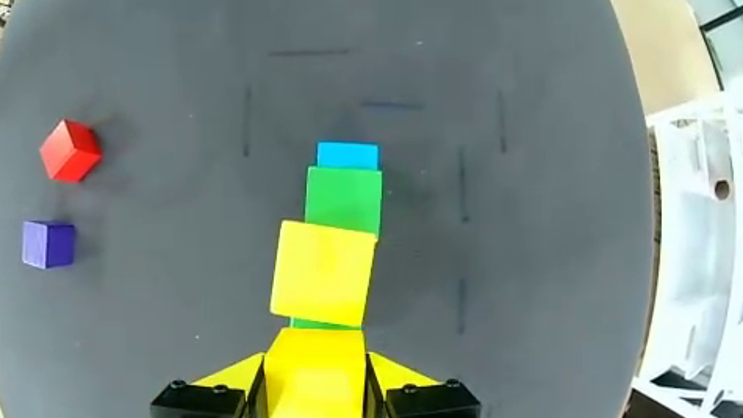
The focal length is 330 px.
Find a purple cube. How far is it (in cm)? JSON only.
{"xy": [47, 241], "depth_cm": 16.1}
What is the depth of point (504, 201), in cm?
18.8
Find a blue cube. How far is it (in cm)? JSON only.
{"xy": [360, 155], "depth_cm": 15.7}
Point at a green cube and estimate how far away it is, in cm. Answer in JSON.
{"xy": [343, 194], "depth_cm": 13.0}
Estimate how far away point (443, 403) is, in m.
0.065
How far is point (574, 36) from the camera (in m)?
0.179
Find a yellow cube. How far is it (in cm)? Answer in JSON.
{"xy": [323, 263], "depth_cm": 10.2}
